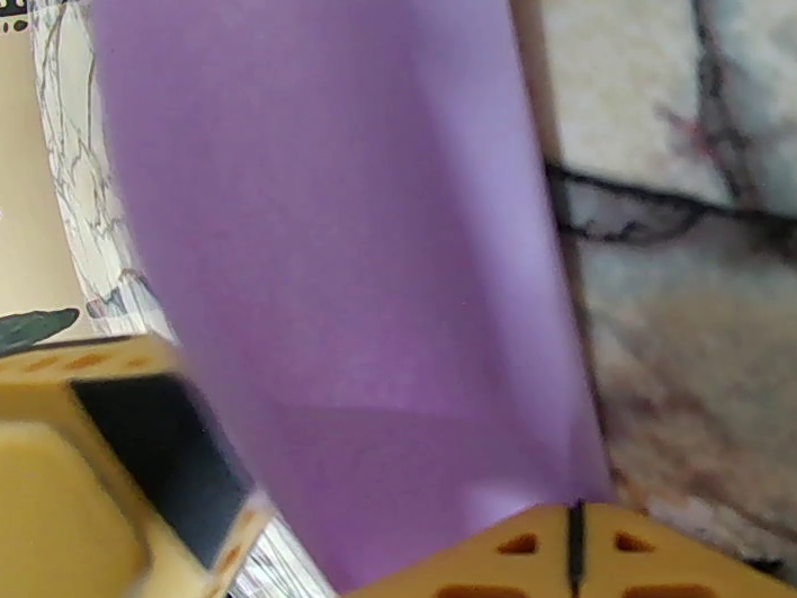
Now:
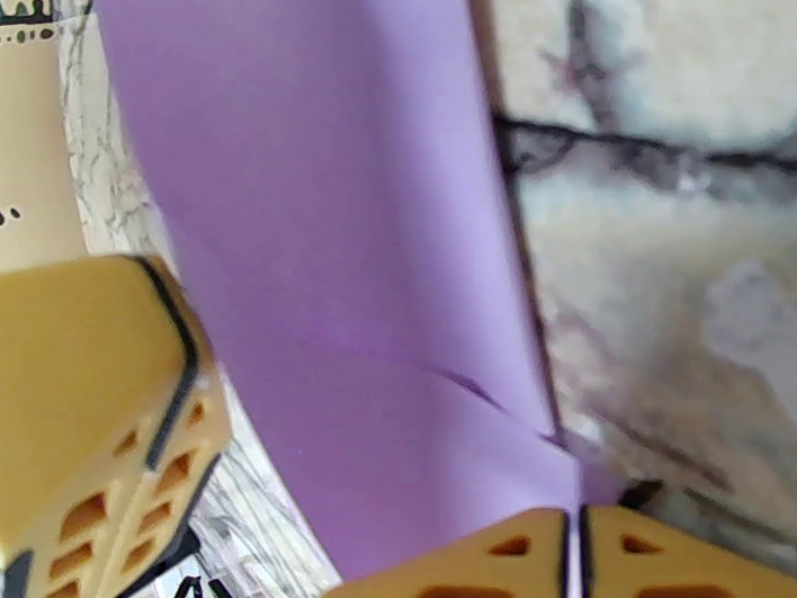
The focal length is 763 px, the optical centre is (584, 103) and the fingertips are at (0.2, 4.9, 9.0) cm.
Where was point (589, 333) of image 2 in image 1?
[705, 417]
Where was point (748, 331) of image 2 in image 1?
out of view
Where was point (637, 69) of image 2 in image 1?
[791, 139]
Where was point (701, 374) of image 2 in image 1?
out of view
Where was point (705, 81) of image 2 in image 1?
out of view
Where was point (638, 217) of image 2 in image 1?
[782, 304]
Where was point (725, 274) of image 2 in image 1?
out of view
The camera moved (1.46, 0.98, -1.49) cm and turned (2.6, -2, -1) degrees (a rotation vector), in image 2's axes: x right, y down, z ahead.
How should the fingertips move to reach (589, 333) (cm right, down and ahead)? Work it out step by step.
Same point in image 1: (705, 417)
Lens distortion: small
Corrected for the turn = (705, 417) rotated by (-2.6, 2, 1) degrees = (729, 463)
Disparity in x = 729 - 589 = 140 px
Pixels from centre = 729 - 584 = 145 px
Depth = (focal length * move right - pixels from centre * move ahead) / disparity = (763 * 1.46 - 145 * (-1.49)) / 140 = (1113.98 - (-216.05)) / 140 = 1330.03 / 140 = 9.5 cm
Right of the camera = (x - centre x) * depth / focal length = (589 - 584) * 9.5 / 763 = 0.1 cm
Down from the camera = (y - centre y) * depth / focal length = (333 - 103) * 9.5 / 763 = 2.9 cm
Offset = (right, down, depth) - fingertips = (0.1, 2.9, 9.5) - (0.2, 4.9, 9.0) = (-0.1, -2.0, 0.5) cm
Would closing now pinch that exact spot? maybe
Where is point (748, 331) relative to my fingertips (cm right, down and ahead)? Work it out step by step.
Same point in image 1: out of view, so can't triangulate
Depth by eye ~ 7.2 cm
Right of the camera ~ 1.6 cm
Down from the camera ~ 2.3 cm
Offset = (right, down, depth) - fingertips = (1.6, 2.3, 7.2) - (0.2, 4.9, 9.0) = (1.4, -2.6, -1.8) cm
Would closing now pinch that exact spot? no
